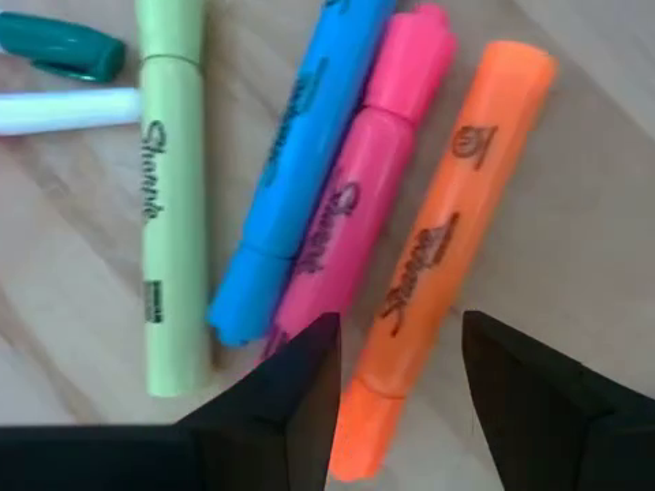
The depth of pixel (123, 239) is 5.7 in.
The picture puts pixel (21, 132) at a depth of 5.7 in.
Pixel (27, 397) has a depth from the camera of 6.1 in.
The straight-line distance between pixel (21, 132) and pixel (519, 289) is 6.3 in.
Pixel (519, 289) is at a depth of 4.7 in.
